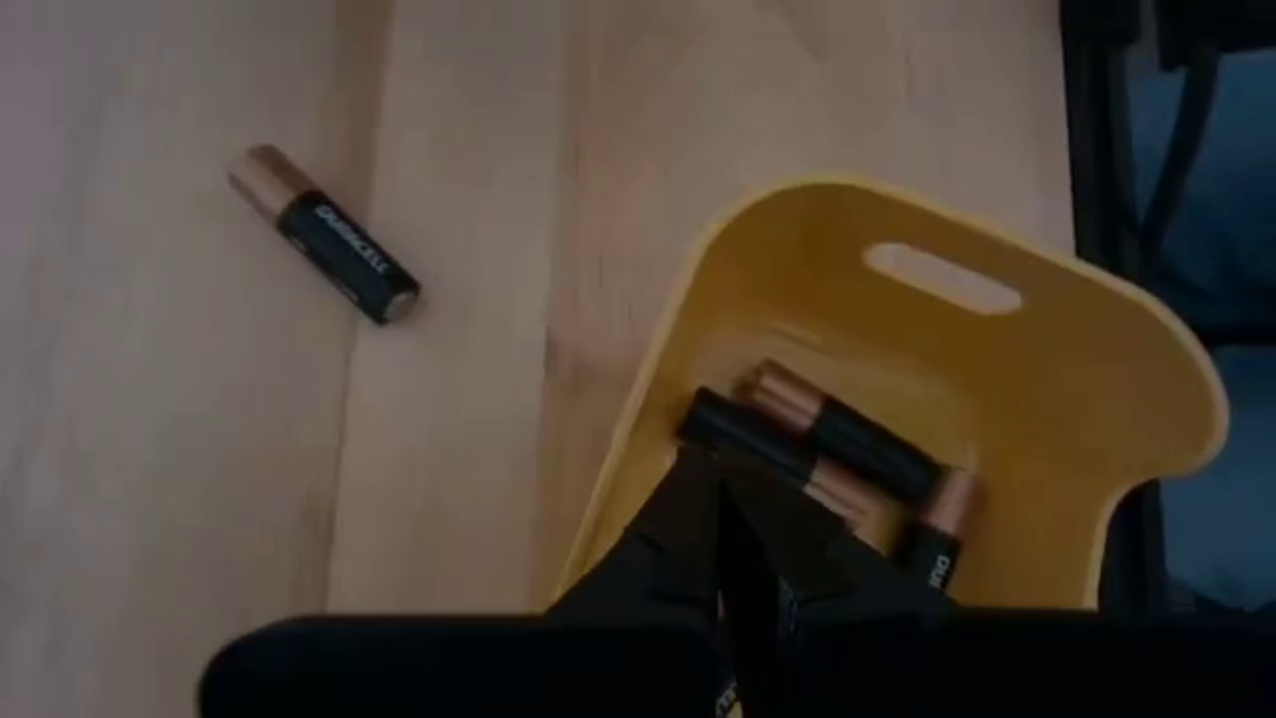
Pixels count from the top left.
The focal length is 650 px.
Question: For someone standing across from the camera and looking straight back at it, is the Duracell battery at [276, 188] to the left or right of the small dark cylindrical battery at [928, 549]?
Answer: right

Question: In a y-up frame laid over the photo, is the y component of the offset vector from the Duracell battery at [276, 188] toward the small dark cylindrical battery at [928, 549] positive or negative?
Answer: negative

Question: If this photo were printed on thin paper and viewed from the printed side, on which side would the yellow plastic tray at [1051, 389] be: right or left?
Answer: right

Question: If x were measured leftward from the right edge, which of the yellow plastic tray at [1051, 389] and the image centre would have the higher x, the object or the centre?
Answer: the centre

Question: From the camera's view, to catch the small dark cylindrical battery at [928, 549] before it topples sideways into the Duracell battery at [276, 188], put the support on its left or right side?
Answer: left

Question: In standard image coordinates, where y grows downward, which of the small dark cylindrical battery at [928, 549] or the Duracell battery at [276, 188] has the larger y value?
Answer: the small dark cylindrical battery

